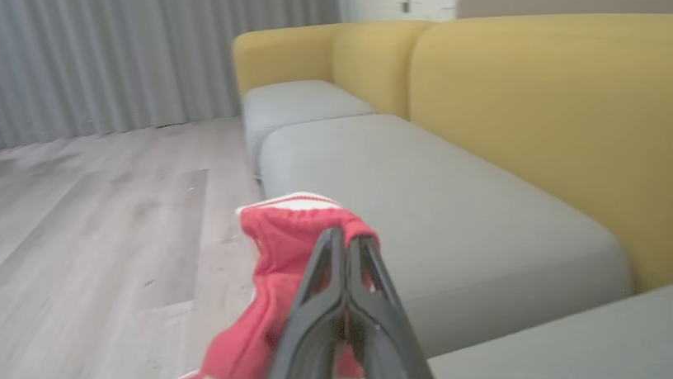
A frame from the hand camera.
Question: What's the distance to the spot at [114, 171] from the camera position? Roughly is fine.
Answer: 2.4 m

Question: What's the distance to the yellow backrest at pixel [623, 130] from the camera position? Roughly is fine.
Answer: 0.7 m

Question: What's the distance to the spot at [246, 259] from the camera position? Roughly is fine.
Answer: 1.4 m

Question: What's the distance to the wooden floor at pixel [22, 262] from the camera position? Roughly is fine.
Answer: 1.5 m

